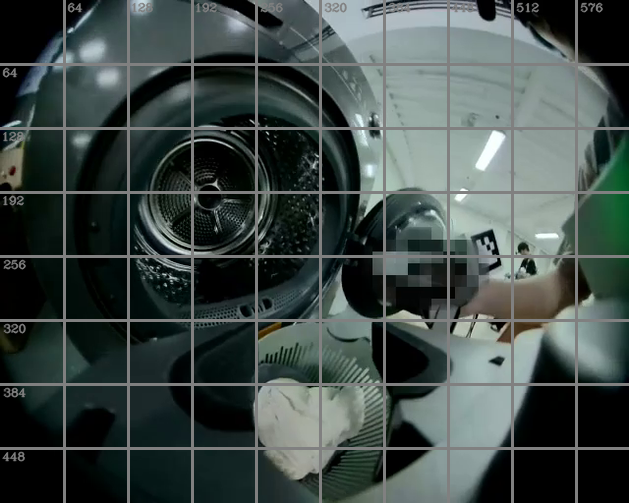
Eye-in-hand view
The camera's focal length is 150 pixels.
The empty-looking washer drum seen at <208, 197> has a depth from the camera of 18.7 in.
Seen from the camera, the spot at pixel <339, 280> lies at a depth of 18.0 in.
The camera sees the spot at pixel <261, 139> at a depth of 19.2 in.
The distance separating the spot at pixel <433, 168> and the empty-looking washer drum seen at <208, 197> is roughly 186.8 in.
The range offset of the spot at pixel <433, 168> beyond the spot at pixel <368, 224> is 103.3 in.
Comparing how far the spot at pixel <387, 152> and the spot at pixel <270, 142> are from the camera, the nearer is the spot at pixel <270, 142>.
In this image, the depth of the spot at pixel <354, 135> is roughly 8.8 in.
